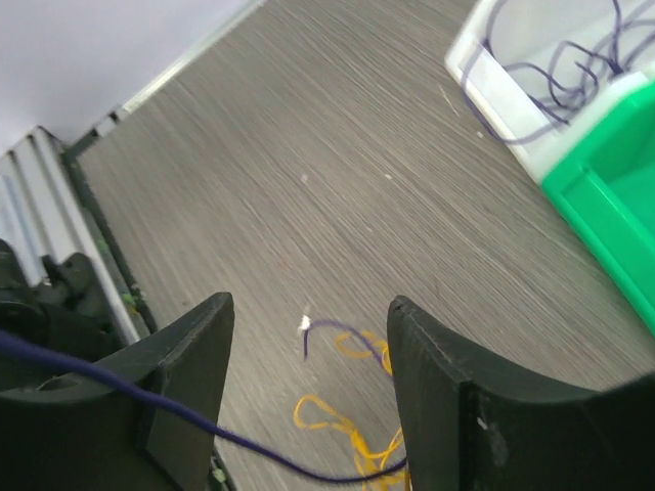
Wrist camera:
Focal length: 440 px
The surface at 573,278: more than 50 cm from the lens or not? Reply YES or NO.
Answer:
NO.
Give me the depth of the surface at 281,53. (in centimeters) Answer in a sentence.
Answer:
As far as I can tell, the surface at 281,53 is 43.3 cm from the camera.
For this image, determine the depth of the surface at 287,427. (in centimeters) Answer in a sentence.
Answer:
The surface at 287,427 appears at a camera distance of 29.0 cm.
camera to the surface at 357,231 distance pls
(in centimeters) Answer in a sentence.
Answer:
The surface at 357,231 sits 33.1 cm from the camera.
